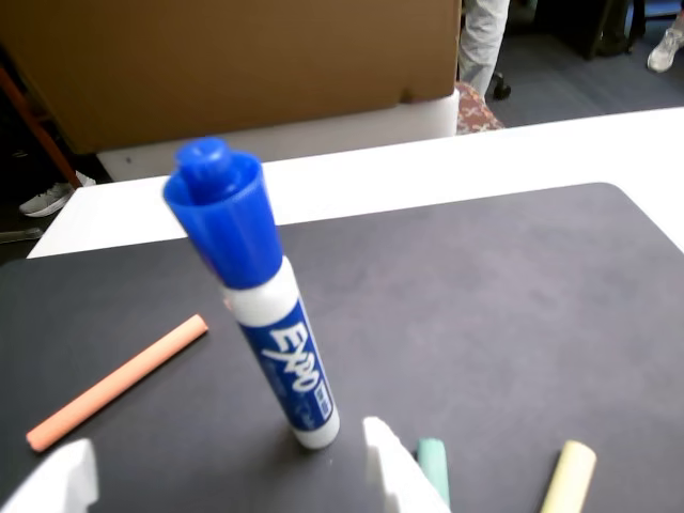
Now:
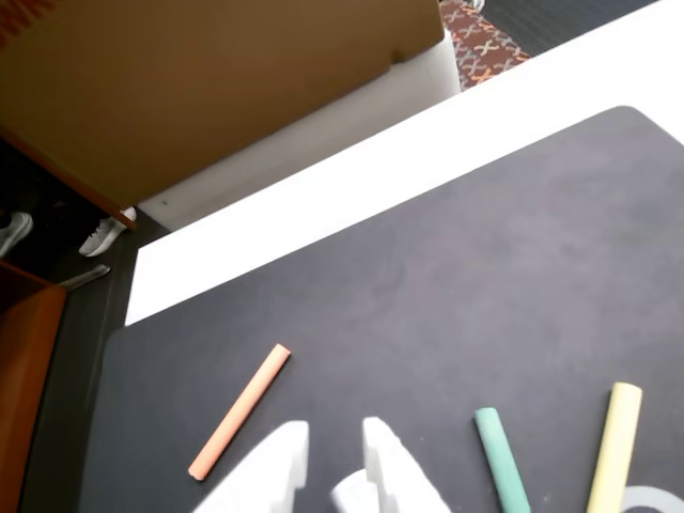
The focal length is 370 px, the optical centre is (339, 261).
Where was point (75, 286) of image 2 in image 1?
out of view
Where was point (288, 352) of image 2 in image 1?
[205, 327]
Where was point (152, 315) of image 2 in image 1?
[63, 254]
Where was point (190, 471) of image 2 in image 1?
[28, 438]
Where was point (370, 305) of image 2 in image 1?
[317, 300]
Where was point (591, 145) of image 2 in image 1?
[575, 209]
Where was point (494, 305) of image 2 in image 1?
[450, 330]
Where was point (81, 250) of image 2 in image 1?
[22, 207]
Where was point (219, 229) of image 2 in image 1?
hidden
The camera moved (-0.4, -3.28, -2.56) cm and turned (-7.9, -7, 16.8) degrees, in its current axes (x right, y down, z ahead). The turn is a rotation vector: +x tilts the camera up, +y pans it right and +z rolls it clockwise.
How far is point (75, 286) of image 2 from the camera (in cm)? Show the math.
In image 1: out of view, so can't triangulate
Depth by eye ≈ 174.9 cm
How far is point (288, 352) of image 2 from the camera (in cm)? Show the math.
In image 1: (205, 327)
Lens distortion: small
Corrected for the turn = (205, 327) rotated by (7.9, 7, -16.8) degrees = (272, 302)
Shift in y = 302 − 352 = -50 px
Pixels from centre = 302 − 261 = 41 px
Depth = (focal length × move down − pixels from centre × move ahead) ÷ shift = (370 × (-3.28) − 41 × (-2.56)) ÷ (-50) = (-1213.6 − (-104.96)) ÷ (-50) = -1108.64 ÷ (-50) = 22.2 cm
